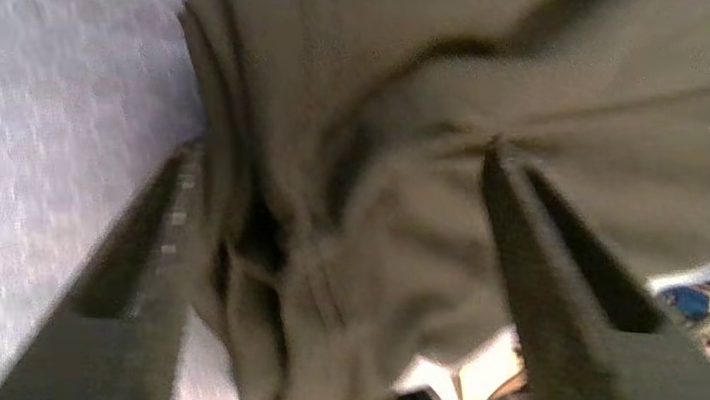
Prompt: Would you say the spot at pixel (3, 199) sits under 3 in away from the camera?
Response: No

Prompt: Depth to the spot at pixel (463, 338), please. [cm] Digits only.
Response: 19.5

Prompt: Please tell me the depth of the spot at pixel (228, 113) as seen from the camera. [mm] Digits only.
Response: 140

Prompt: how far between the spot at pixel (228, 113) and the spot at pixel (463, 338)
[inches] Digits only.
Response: 4.4

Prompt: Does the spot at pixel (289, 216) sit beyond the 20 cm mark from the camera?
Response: No

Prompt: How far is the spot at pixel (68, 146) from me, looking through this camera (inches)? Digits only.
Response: 4.9

